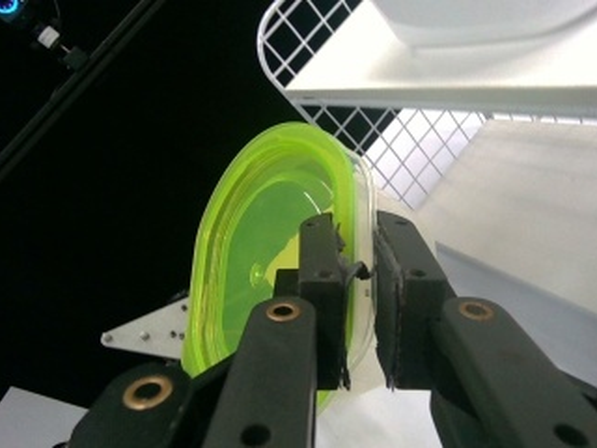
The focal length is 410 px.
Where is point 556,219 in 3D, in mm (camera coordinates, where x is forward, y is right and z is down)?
(302, 200, -4)

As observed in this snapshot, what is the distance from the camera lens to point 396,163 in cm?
52.3

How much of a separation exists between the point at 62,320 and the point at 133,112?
0.606m

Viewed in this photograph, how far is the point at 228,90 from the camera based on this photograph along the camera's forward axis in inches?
43.89

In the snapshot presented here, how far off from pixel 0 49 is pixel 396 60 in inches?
41.06

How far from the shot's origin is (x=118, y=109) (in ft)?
3.388

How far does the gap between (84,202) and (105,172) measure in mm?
94

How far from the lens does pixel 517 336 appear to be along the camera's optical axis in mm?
64

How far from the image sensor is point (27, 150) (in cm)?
99.0

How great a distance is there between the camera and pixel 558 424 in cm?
4.7

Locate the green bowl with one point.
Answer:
(269,224)

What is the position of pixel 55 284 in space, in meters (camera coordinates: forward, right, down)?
(1.110, -0.650, 0.162)

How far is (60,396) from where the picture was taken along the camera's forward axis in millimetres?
1231

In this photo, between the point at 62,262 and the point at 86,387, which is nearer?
the point at 62,262

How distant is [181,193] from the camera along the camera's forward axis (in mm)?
1155

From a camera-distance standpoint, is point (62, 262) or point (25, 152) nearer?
point (25, 152)

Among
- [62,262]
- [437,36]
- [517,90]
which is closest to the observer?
[517,90]

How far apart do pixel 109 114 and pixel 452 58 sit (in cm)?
102.7
